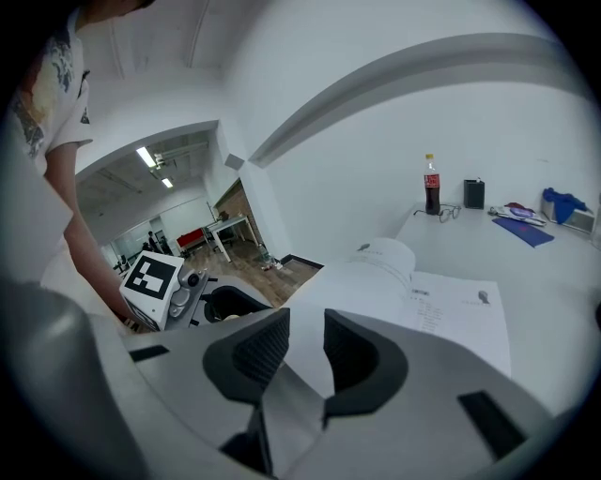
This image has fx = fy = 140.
Farther one, the book at (413, 292) or pixel (251, 231)?
[A] pixel (251, 231)
[B] the book at (413, 292)
A
Farther one, pixel (208, 245) or pixel (217, 179)?
[A] pixel (208, 245)
[B] pixel (217, 179)
A
Farther one, pixel (300, 221) or pixel (226, 241)?
[A] pixel (226, 241)
[B] pixel (300, 221)
A
Farther one, pixel (424, 159) or pixel (379, 194)?
[A] pixel (424, 159)
[B] pixel (379, 194)
B
